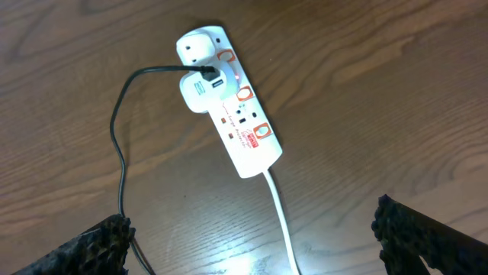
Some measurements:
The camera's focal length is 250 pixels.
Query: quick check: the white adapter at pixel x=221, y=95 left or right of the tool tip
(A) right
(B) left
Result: (B) left
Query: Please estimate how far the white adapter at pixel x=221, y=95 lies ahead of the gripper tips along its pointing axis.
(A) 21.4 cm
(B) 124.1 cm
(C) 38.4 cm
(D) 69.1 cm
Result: (A) 21.4 cm
